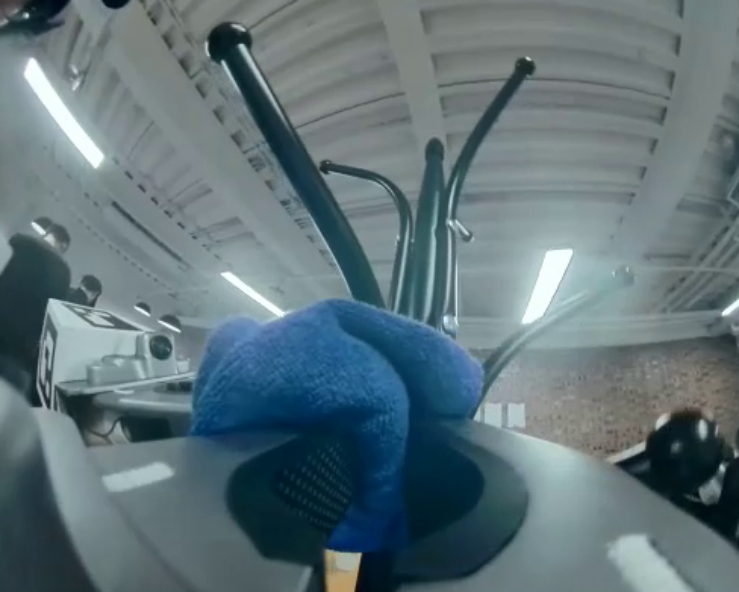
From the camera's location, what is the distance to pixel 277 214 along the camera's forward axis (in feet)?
6.88

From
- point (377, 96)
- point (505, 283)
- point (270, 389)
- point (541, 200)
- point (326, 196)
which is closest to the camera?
point (270, 389)

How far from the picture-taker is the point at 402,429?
72mm

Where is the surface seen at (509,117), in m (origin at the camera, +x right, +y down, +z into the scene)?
(0.847, -1.109, 1.049)

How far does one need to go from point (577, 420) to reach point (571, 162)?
2855 mm

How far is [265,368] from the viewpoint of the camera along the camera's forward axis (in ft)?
0.22

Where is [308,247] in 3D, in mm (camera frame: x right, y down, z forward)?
(-698, -549, 2538)

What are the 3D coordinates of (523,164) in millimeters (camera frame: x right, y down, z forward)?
(1071, -935, 1282)

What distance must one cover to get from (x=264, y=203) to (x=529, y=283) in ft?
9.83

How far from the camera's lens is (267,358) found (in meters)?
0.07

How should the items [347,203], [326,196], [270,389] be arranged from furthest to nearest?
[347,203]
[326,196]
[270,389]

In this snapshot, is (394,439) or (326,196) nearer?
(394,439)

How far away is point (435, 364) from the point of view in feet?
0.26

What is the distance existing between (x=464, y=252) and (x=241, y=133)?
7.516ft

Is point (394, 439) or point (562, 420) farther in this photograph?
point (562, 420)

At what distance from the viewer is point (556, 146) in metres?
1.08

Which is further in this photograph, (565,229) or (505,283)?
(505,283)

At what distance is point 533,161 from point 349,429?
190.6 cm

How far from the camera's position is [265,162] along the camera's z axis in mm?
1720

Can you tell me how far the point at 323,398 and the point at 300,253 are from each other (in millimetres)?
2536

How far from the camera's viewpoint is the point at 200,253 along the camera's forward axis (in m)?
3.07

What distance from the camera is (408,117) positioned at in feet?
4.06

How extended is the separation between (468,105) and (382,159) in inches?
27.70
